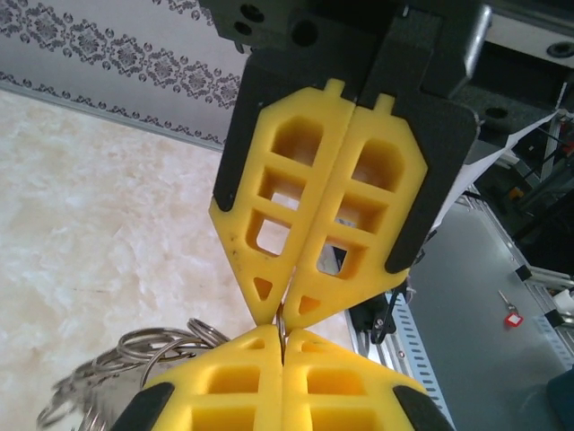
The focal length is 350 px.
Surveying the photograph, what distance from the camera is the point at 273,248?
53.2 centimetres

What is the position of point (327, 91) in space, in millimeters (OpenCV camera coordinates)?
(10, -28, 77)

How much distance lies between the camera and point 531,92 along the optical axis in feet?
0.305

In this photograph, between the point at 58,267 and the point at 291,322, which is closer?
the point at 291,322

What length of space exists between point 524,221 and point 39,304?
385.0cm

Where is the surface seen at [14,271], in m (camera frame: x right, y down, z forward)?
(-0.275, 0.055, 0.361)

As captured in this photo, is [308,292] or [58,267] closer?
[308,292]

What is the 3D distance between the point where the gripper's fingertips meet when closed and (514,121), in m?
0.092

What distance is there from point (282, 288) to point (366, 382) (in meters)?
0.032

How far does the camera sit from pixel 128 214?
46.8cm

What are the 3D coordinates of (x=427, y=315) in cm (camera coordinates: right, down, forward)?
(24.0, 15.9, 57.7)

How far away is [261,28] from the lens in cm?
9.7

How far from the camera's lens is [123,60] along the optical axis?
23.47 inches

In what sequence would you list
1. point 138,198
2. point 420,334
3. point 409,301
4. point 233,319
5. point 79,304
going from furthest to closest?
1. point 409,301
2. point 420,334
3. point 138,198
4. point 233,319
5. point 79,304

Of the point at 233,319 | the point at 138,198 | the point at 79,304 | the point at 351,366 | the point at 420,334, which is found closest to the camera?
the point at 351,366

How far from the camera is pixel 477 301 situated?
0.662 metres

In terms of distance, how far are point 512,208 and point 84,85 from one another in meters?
3.796

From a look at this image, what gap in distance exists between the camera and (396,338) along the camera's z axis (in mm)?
516

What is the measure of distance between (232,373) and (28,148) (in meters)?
0.533

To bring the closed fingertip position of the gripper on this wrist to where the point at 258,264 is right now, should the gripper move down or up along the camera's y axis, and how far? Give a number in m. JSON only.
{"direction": "up", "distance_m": 0.023}

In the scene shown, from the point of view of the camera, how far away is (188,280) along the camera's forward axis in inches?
17.27

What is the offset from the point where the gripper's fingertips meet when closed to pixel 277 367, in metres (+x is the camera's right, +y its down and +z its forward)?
(-0.001, -0.004, -0.023)

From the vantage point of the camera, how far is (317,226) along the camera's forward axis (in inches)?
3.33

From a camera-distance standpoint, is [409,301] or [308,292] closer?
[308,292]

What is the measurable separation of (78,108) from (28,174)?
0.204 metres

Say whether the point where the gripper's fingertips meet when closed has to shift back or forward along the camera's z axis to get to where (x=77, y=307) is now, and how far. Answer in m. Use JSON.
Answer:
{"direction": "forward", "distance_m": 0.269}

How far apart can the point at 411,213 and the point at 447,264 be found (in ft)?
2.296
